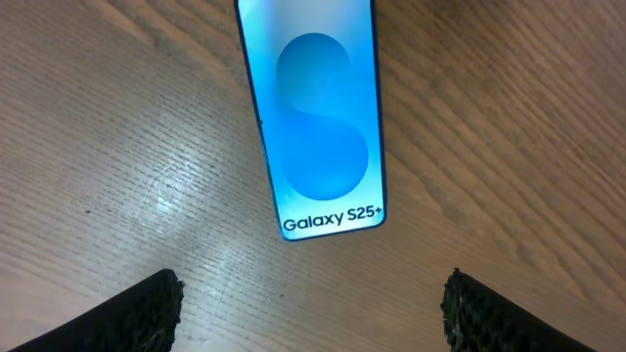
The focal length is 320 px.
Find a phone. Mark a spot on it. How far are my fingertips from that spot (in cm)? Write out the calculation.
Where the fingertips would meet: pixel (312, 288), depth ≈ 9.5 cm
Phone: pixel (309, 44), depth ≈ 17.6 cm
Forward = object depth - fingertip depth = 17.6 - 9.5 = 8.1 cm
Right of the fingertips ≈ -0.2 cm
Down from the fingertips ≈ -10.7 cm
Distance = √(forward² + right² + down²) = √(8.1² + (-0.2)² + (-10.7)²) = 13.4 cm
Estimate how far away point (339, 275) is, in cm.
24.4
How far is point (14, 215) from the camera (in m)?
0.197
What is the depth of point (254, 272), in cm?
23.4
